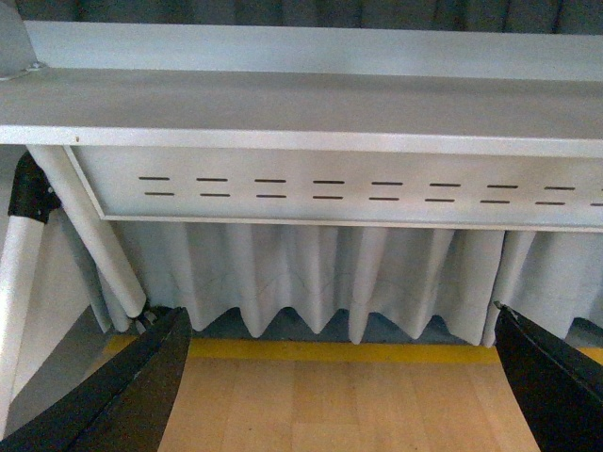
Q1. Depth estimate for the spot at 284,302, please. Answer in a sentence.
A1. In this image, the depth of the spot at 284,302 is roughly 83.7 centimetres.

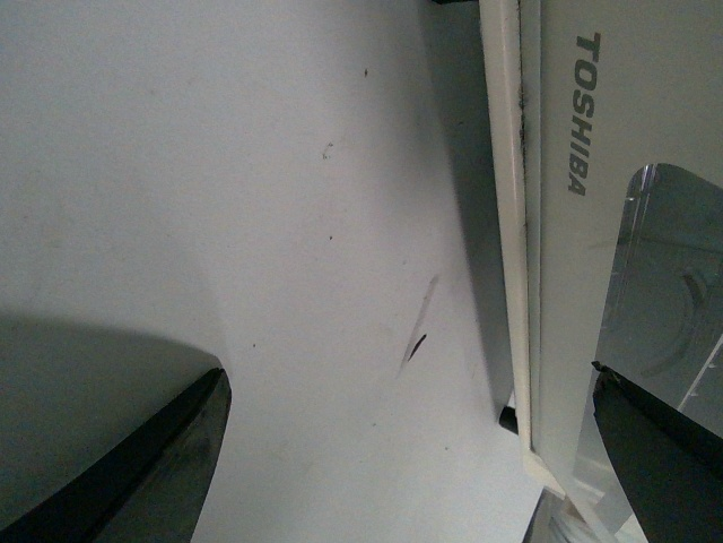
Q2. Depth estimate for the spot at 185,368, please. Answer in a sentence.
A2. In this image, the depth of the spot at 185,368 is roughly 9.1 centimetres.

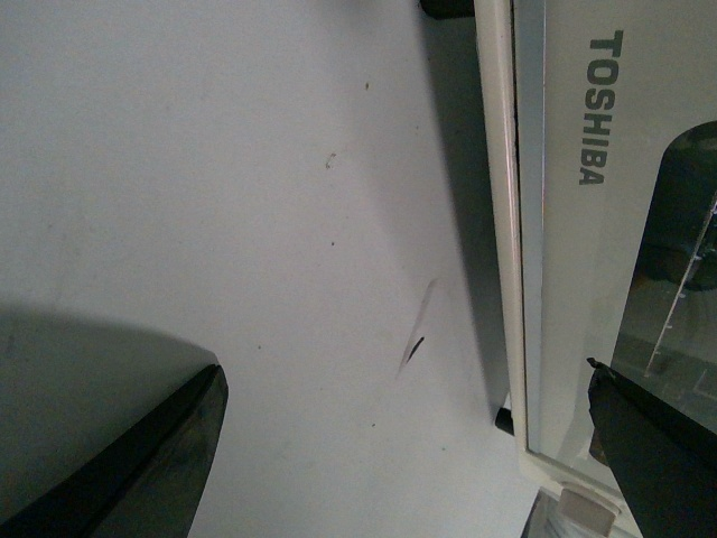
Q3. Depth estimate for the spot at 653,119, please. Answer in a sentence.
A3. In this image, the depth of the spot at 653,119 is roughly 10.0 centimetres.

